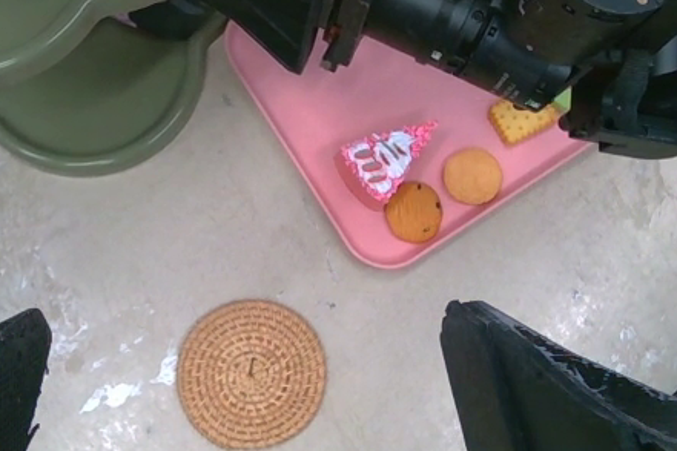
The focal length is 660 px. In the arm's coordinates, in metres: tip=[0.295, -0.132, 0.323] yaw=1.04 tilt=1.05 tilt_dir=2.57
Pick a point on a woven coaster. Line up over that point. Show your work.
Woven coaster: pixel (250, 359)
Where the gripper would land: (244, 342)
Offset right in the picture ≈ 0.004 m
Offset up in the picture ≈ -0.011 m
Picture right, in the arm's axes = (cos(yaw), sin(yaw)) = (cos(1.04), sin(1.04)) = (0.506, 0.862)
Picture up, in the arm's axes = (-sin(yaw), cos(yaw)) = (-0.862, 0.506)
Move = offset right × picture right + offset up × picture up = 0.004 × (0.506, 0.862) + (-0.011) × (-0.862, 0.506) = (0.012, -0.002) m
Target = tip + move = (0.295, -0.132) + (0.012, -0.002) = (0.307, -0.134) m
Length of the move = √(0.012² + (-0.002)²) = 0.012 m
Lined up before the move (within 0.02 m)? 0.012 < 0.02, so yes
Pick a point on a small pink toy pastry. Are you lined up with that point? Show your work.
Small pink toy pastry: pixel (378, 157)
Where the gripper would land: (244, 342)
Offset right in the picture ≈ 0.086 m
Offset up in the picture ≈ 0.120 m
Picture right, in the arm's axes = (cos(yaw), sin(yaw)) = (cos(1.04), sin(1.04)) = (0.506, 0.862)
Picture up, in the arm's axes = (-sin(yaw), cos(yaw)) = (-0.862, 0.506)
Move = offset right × picture right + offset up × picture up = 0.086 × (0.506, 0.862) + 0.120 × (-0.862, 0.506) = (-0.060, 0.135) m
Target = tip + move = (0.295, -0.132) + (-0.060, 0.135) = (0.235, 0.003) m
Length of the move = √((-0.060)² + 0.135²) = 0.148 m
Lined up (within 0.02 m)? 0.148 ≥ 0.02, so no
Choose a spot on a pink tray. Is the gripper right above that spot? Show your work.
Pink tray: pixel (323, 108)
Where the gripper would land: (244, 342)
Offset right in the picture ≈ 0.054 m
Offset up in the picture ≈ 0.169 m
Picture right, in the arm's axes = (cos(yaw), sin(yaw)) = (cos(1.04), sin(1.04)) = (0.506, 0.862)
Picture up, in the arm's axes = (-sin(yaw), cos(yaw)) = (-0.862, 0.506)
Move = offset right × picture right + offset up × picture up = 0.054 × (0.506, 0.862) + 0.169 × (-0.862, 0.506) = (-0.118, 0.132) m
Target = tip + move = (0.295, -0.132) + (-0.118, 0.132) = (0.177, 0.000) m
Length of the move = √((-0.118)² + 0.132²) = 0.177 m
Lined up (within 0.02 m)? 0.177 ≥ 0.02, so no
